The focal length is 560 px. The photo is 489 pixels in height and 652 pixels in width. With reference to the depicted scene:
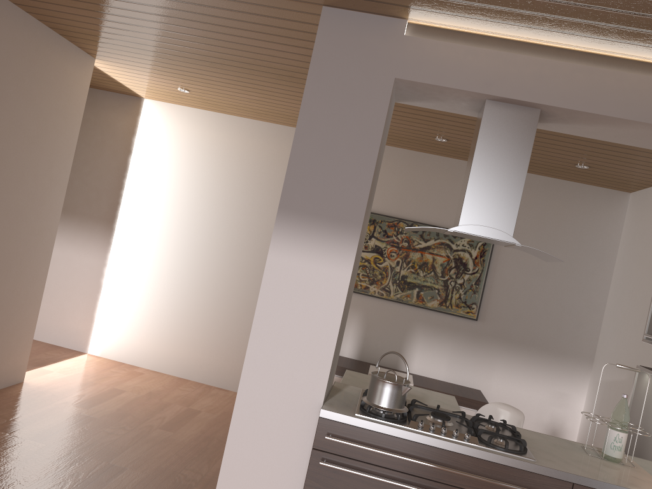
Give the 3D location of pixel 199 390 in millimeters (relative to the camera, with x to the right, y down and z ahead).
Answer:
(-1210, 1399, 5407)

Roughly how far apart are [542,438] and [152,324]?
161 inches

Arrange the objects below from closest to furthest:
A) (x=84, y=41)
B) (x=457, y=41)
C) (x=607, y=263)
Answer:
(x=457, y=41)
(x=84, y=41)
(x=607, y=263)

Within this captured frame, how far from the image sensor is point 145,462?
3.64 meters

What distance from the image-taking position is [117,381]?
16.9 ft

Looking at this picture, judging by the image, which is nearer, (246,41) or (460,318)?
(246,41)

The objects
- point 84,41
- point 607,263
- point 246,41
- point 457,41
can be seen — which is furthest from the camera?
point 607,263

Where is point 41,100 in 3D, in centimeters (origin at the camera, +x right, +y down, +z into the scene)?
(-206, -104, 409)

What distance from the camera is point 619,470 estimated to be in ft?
8.39

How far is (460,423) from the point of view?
2595 mm

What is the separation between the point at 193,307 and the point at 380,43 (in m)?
3.83

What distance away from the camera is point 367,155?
8.47 feet

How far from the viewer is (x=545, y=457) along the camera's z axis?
2.51 m

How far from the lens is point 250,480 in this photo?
2603 mm

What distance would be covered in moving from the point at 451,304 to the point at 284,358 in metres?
3.10

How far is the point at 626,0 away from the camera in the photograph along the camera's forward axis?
79.5 inches

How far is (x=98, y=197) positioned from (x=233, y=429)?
4015 millimetres

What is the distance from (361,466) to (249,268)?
133 inches

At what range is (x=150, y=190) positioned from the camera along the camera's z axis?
19.0ft

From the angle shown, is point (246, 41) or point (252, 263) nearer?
point (246, 41)

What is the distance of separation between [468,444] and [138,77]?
411cm

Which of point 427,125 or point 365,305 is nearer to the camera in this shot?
point 427,125

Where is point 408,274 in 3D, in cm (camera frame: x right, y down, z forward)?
(79, 28, 543)
